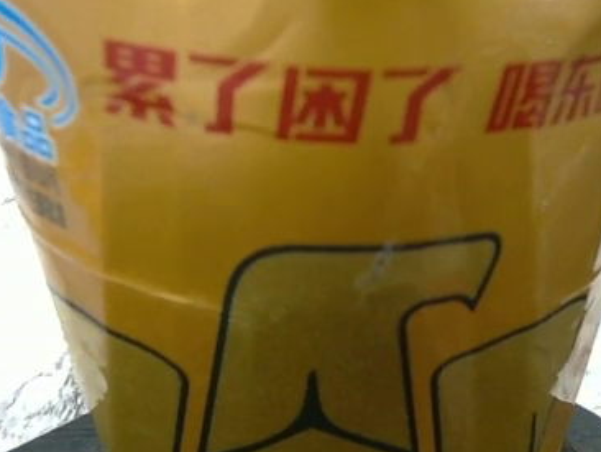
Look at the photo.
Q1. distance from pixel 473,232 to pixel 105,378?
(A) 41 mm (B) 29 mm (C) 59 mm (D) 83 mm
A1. A

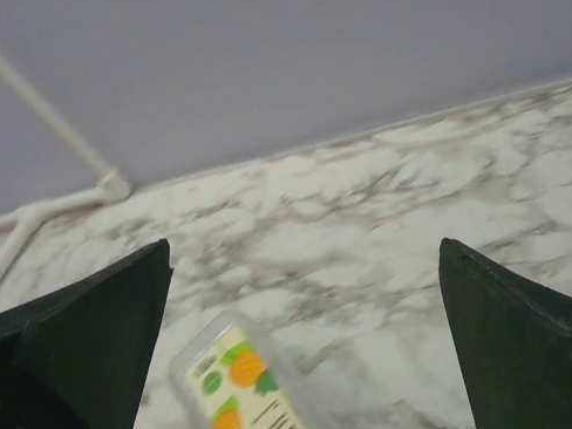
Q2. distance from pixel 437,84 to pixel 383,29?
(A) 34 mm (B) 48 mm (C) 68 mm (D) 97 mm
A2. D

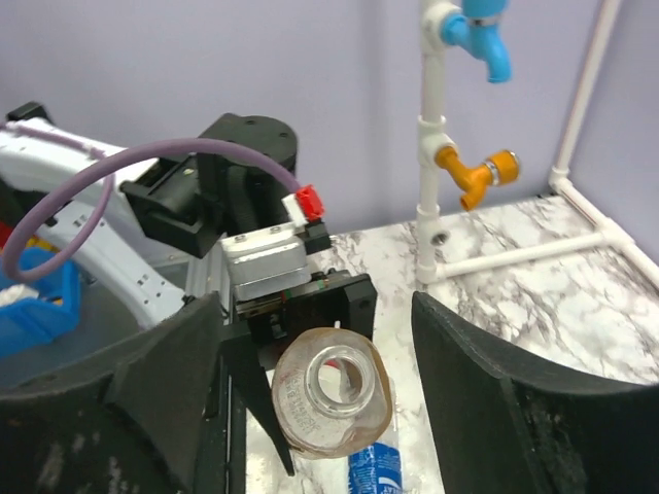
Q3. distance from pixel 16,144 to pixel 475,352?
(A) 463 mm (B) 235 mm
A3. A

